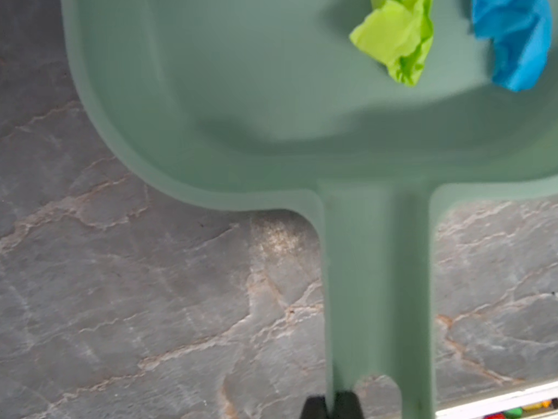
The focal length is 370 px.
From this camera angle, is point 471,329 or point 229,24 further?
point 471,329

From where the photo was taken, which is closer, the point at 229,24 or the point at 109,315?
the point at 229,24

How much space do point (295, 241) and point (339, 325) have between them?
52 millimetres

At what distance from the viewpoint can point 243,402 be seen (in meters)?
0.17

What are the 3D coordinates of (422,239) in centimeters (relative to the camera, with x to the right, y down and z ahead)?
(3.4, 0.7, 8.4)

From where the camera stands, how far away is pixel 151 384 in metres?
0.18

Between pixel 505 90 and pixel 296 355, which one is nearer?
pixel 505 90

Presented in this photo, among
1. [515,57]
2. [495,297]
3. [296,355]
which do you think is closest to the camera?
[515,57]

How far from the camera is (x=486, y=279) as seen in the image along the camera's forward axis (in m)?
0.14

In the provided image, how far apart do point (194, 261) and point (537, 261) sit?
0.13m

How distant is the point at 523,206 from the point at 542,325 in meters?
0.05

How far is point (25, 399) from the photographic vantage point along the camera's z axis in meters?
0.19

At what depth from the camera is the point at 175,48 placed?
115 mm

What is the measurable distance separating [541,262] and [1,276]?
8.47 inches

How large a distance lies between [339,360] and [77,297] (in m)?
0.12

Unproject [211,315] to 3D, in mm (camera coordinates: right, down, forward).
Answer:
(-27, 41, 158)

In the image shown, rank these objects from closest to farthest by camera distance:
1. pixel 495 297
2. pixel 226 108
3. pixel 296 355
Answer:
1. pixel 226 108
2. pixel 495 297
3. pixel 296 355

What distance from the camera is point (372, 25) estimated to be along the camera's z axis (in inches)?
3.97

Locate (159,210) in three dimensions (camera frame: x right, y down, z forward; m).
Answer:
(-0.043, 0.000, 0.143)

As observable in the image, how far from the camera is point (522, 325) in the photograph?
14.3cm

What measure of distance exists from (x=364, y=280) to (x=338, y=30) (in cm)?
7.0

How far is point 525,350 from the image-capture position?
14.7 cm

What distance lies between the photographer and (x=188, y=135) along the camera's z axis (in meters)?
0.12
